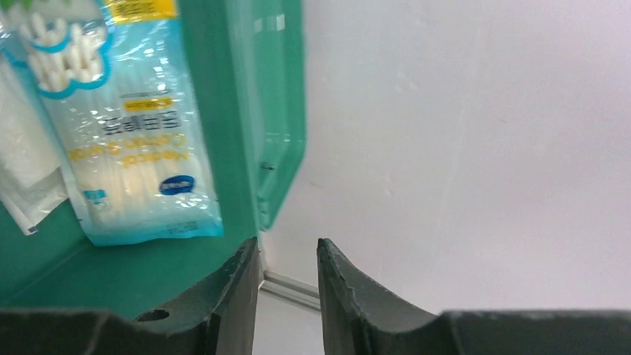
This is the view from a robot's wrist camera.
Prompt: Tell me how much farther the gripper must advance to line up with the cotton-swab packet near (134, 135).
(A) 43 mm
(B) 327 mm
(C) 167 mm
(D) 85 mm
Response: D

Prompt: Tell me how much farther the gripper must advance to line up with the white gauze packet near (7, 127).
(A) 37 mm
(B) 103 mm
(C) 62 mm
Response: C

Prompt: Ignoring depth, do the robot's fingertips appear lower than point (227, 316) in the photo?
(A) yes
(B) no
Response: B

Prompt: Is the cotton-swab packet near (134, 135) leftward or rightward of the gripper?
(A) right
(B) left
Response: B

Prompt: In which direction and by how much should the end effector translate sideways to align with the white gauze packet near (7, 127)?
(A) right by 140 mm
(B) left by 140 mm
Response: B

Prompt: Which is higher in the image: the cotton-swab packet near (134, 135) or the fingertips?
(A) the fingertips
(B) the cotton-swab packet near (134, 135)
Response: B

